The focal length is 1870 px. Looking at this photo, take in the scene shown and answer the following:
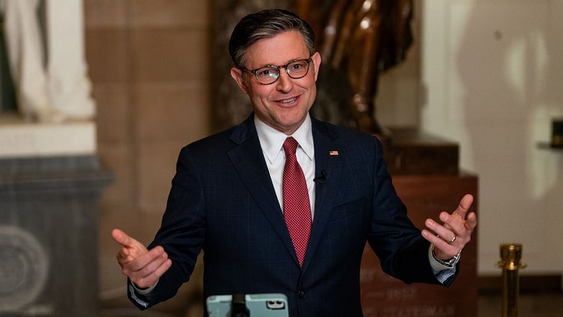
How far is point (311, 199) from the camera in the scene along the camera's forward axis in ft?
18.2

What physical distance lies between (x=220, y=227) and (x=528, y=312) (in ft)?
22.6

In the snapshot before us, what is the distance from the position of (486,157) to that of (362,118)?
2.66 meters

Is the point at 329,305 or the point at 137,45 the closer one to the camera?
the point at 329,305

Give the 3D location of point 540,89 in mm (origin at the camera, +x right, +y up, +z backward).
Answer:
(1779, 475, -12891)

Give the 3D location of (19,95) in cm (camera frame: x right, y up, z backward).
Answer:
(-146, 35, -1046)

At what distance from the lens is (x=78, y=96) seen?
10336mm

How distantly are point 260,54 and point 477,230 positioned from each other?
5.19m

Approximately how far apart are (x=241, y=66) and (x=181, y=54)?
7.98 metres

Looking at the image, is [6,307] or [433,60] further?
[433,60]

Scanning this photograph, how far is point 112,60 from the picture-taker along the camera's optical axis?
13219 millimetres

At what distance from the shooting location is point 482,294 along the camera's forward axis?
1302 cm

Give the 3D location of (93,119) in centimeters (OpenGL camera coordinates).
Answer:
(-104, 21, -1030)

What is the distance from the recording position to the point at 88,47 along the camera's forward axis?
13.1m

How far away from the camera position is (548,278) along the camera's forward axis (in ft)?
43.1

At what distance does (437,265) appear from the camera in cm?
517

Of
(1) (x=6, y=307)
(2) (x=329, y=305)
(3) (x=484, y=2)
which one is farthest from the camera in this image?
(3) (x=484, y=2)

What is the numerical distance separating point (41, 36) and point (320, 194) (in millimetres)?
5537

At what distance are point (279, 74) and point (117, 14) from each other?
314 inches

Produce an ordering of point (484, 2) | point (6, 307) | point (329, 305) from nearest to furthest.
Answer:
point (329, 305) → point (6, 307) → point (484, 2)

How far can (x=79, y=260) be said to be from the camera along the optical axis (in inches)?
394

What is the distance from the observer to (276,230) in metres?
5.37

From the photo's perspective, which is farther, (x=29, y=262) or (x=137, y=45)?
(x=137, y=45)
